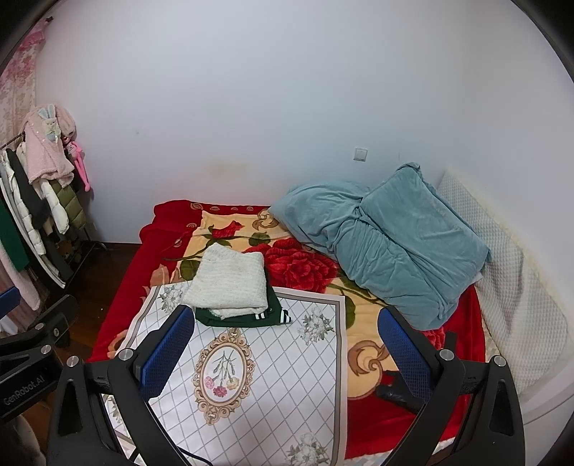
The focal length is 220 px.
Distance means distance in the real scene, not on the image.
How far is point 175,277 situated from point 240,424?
2.244ft

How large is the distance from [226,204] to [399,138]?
3.860 feet

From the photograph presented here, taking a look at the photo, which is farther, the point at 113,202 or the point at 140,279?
the point at 113,202

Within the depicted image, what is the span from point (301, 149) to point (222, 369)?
3.738ft

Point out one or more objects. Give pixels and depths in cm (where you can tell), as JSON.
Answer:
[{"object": "mat", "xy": [273, 376], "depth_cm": 67.1}, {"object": "white pillow", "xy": [502, 287]}]

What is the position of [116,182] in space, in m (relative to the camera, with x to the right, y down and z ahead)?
(-1.190, -0.421, 1.165)

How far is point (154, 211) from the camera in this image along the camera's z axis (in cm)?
126.0

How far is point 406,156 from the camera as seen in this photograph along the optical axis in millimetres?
1202

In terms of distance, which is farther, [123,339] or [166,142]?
[166,142]

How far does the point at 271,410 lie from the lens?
580 millimetres

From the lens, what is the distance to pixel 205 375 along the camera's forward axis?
2.086ft

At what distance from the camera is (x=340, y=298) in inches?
37.10

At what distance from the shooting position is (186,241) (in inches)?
43.00

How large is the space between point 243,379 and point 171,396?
279 mm

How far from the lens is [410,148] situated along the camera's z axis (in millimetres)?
1162

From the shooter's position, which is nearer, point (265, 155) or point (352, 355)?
point (352, 355)

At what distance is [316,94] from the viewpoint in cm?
95.1

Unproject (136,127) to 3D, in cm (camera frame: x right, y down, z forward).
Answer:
(-88.5, -68.0, 94.7)
